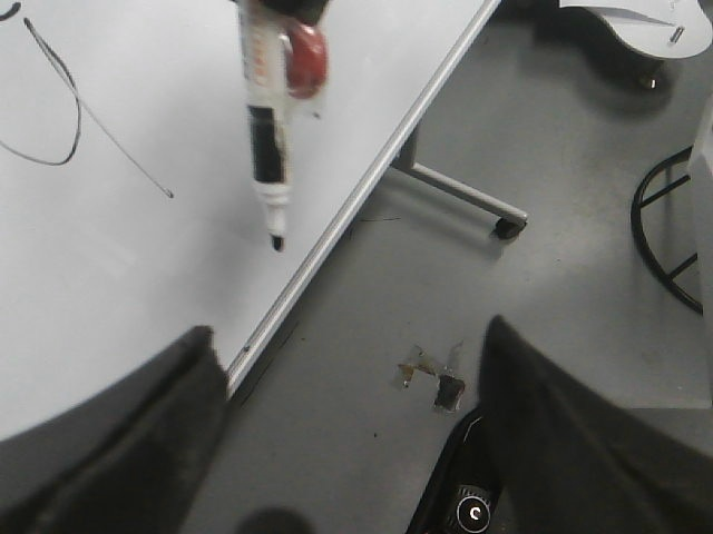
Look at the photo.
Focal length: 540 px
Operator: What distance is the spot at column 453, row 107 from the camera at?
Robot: 57.7in
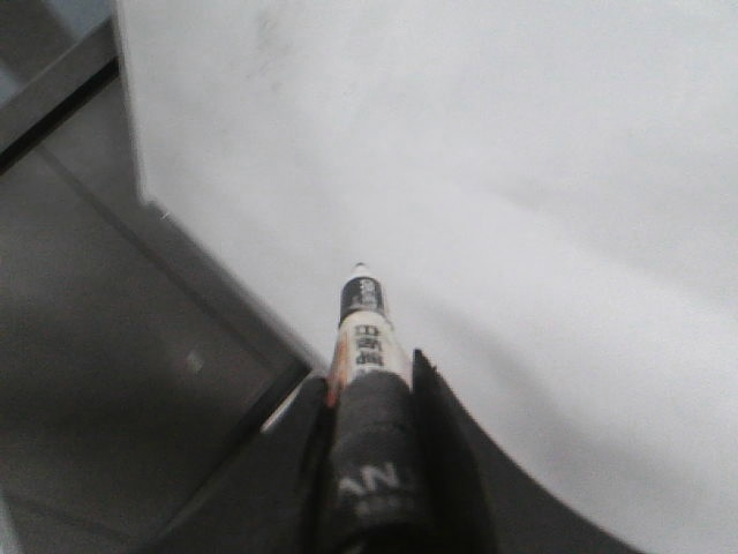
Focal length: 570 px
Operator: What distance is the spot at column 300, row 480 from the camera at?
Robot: 3.0in
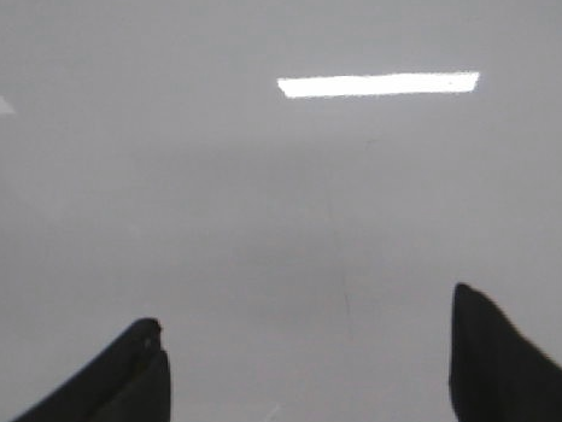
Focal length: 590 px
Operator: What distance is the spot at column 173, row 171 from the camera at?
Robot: 13.7in
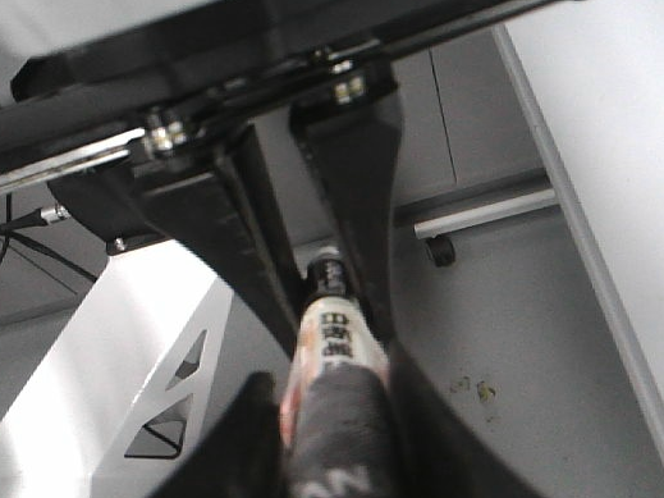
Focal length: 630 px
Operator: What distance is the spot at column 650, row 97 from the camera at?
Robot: 16.5in
